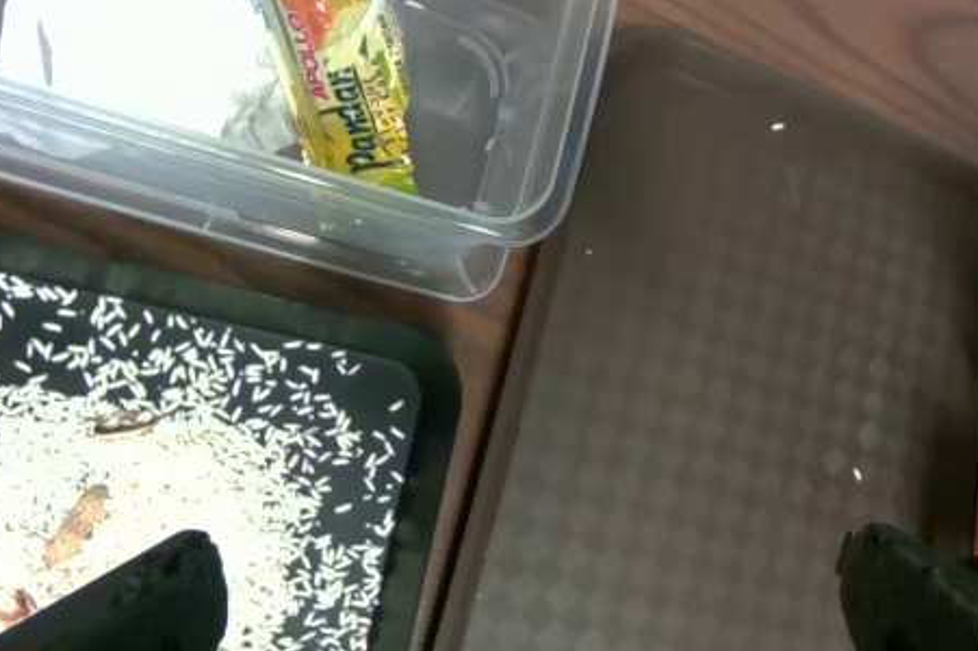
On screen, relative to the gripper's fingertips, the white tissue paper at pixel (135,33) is higher.
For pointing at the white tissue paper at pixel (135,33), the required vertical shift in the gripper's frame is up.
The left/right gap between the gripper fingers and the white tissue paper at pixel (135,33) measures 15.3 centimetres left.
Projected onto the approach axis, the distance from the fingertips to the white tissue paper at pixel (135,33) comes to 22.1 centimetres.
